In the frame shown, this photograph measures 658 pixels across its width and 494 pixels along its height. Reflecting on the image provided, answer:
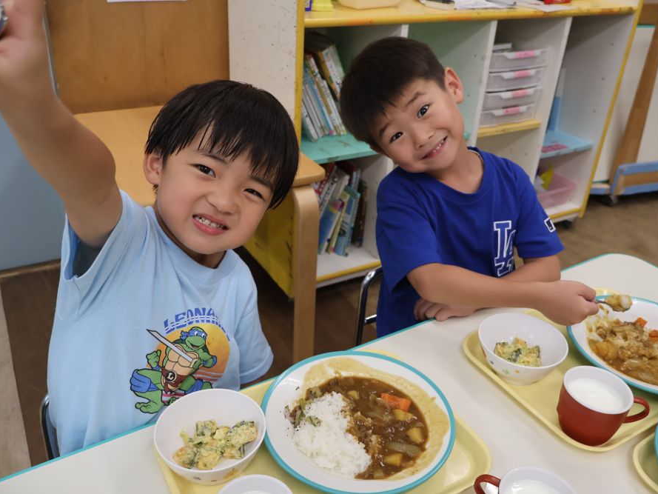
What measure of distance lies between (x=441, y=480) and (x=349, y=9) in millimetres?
1778

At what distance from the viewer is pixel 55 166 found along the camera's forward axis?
1.93ft

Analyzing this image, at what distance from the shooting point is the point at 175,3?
197cm

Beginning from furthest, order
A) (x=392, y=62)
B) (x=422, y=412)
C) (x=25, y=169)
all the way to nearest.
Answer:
(x=25, y=169) > (x=392, y=62) > (x=422, y=412)

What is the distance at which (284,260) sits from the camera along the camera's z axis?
2.21m

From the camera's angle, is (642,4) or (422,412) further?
(642,4)

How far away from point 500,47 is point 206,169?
6.78 ft

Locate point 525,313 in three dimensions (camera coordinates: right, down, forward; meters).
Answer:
(0.39, 0.13, 1.11)

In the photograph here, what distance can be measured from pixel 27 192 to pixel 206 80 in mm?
924

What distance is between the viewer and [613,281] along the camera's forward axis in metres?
1.26

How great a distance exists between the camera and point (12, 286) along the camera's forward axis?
240 centimetres

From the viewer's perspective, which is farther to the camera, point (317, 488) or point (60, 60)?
point (60, 60)

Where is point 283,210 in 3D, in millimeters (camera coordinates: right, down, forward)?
(-166, -132, 2033)

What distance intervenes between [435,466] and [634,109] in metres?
3.12

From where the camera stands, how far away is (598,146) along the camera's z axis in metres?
3.02

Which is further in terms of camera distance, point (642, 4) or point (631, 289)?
point (642, 4)

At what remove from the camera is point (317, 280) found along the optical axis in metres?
2.38

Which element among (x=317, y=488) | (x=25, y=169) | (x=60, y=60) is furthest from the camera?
(x=25, y=169)

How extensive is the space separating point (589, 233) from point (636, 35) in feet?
3.70

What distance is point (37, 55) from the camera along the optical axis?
0.47 m

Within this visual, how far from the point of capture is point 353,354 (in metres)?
0.96

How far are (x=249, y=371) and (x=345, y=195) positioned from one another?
4.44ft

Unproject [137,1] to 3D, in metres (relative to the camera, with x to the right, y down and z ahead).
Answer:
(-0.65, -0.84, 1.92)
